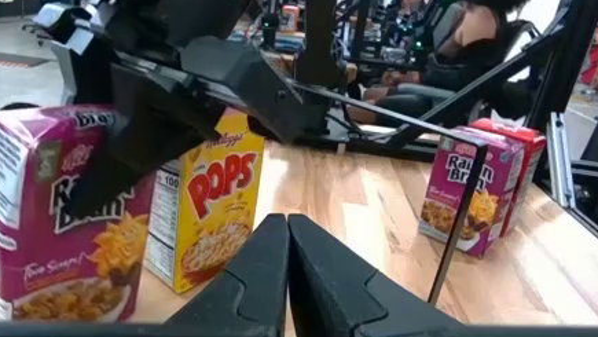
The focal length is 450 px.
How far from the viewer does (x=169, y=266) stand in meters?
0.30

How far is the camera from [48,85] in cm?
398.6

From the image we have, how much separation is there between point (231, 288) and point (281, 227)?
3.0cm

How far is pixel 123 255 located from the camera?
9.51 inches

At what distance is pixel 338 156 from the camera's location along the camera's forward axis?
769mm

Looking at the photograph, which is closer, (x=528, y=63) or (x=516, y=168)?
(x=516, y=168)

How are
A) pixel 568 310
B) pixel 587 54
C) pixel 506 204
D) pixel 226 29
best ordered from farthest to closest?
pixel 587 54
pixel 506 204
pixel 568 310
pixel 226 29

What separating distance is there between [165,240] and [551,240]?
1.635 ft

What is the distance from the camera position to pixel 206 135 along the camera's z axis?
0.22 meters

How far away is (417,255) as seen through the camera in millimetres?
500

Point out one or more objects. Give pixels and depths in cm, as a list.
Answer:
- upright yellow box (206,209): 29.8 cm
- purple box (62,212): 20.5 cm

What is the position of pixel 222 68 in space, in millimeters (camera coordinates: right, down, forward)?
(-31, -40, 175)

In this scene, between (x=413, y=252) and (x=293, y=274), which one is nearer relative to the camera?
(x=293, y=274)

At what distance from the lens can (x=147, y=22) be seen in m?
0.21

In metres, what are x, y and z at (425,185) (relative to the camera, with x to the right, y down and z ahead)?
(0.190, 0.025, 0.701)

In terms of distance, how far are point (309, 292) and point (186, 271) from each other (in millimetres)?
245

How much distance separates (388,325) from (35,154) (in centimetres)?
17.9

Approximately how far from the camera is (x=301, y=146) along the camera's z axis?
789mm
